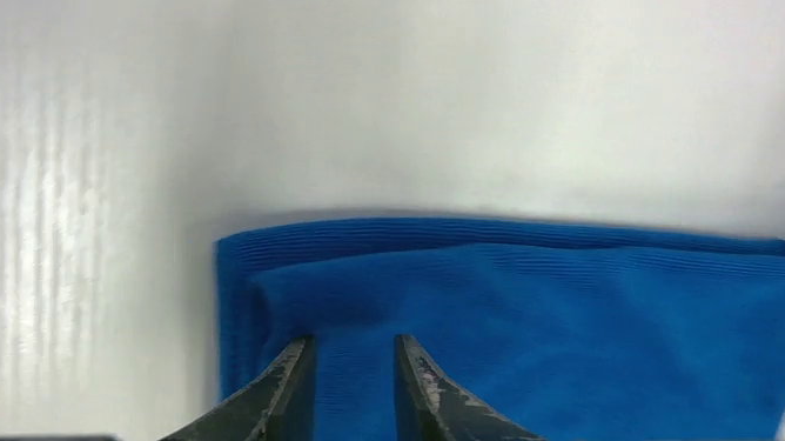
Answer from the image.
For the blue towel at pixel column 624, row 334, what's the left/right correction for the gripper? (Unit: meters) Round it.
0.11 to the right
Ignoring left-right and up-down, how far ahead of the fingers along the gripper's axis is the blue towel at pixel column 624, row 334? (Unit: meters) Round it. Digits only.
0.04
